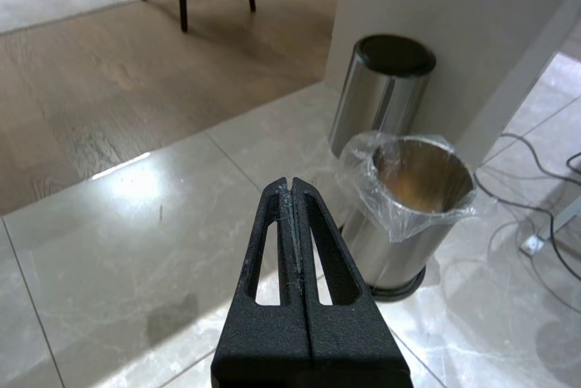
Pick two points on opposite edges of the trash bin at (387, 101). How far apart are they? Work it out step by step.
Physical size ≈ 19.7 cm
Edges: (343, 89), (416, 110)
Apparent size = √((416 - 343)² + (110 - 89)²) = 76 px
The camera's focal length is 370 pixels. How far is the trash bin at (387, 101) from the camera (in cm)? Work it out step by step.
Depth = focal length · physical size / apparent size = 370 · 19.7 / 76 = 95.9 cm
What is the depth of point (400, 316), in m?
0.824
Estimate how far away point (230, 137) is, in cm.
118.6
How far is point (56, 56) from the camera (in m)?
1.479
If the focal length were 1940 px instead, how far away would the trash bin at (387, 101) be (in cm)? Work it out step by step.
Depth = focal length · physical size / apparent size = 1940 · 19.7 / 76 = 502.9 cm
